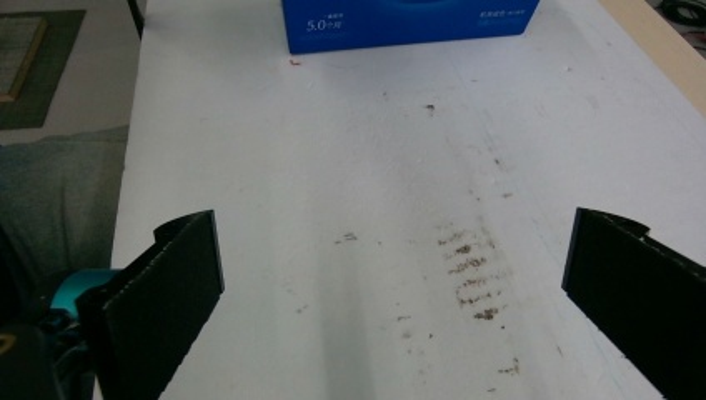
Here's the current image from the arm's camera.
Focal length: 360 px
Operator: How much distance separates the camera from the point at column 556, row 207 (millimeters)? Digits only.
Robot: 275
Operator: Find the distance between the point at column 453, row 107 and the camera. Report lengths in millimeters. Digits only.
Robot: 323
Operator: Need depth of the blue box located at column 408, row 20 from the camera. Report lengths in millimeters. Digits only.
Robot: 340
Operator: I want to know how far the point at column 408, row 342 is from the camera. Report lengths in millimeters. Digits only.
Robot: 224
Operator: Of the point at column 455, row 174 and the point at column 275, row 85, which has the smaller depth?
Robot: point at column 455, row 174
